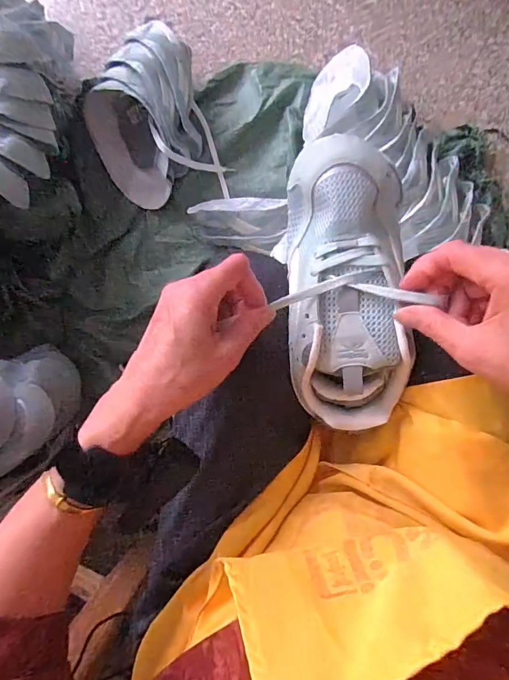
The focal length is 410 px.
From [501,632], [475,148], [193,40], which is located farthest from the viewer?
[193,40]

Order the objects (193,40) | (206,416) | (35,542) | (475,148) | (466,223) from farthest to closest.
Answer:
(193,40), (475,148), (466,223), (206,416), (35,542)

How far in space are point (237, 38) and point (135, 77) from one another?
279 mm

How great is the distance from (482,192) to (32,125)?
29.49 inches

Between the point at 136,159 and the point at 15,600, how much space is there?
30.40 inches

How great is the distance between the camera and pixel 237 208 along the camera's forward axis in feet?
2.555

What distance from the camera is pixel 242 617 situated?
223 mm

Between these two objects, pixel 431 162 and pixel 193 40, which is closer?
pixel 431 162

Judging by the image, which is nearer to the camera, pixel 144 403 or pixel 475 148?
pixel 144 403

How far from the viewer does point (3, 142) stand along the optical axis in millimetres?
525

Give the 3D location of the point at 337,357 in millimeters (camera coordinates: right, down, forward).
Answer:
(68, 14, 333)

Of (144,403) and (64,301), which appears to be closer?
(144,403)

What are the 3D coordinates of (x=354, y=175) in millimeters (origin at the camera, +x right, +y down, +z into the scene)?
(80, -132, 326)

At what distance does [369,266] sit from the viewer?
1.072ft

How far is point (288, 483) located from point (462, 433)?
151 millimetres

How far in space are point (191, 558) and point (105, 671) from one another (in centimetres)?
21.3

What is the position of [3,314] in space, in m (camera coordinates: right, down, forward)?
(-0.433, -0.045, 0.702)

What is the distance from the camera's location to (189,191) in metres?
0.791

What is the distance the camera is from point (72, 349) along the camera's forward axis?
2.535ft

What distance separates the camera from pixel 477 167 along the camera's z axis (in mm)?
744

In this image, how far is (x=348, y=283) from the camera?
1.065 feet

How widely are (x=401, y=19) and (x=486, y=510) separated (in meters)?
0.930

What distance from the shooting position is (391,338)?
32.4 centimetres
